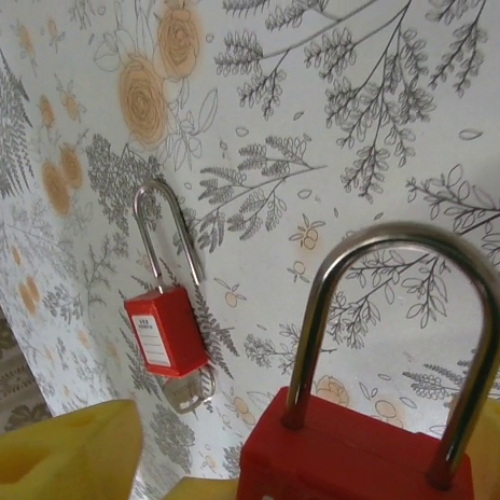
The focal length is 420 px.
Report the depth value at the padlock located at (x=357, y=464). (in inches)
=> Around 2.9 inches.
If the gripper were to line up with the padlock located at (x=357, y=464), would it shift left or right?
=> Right.
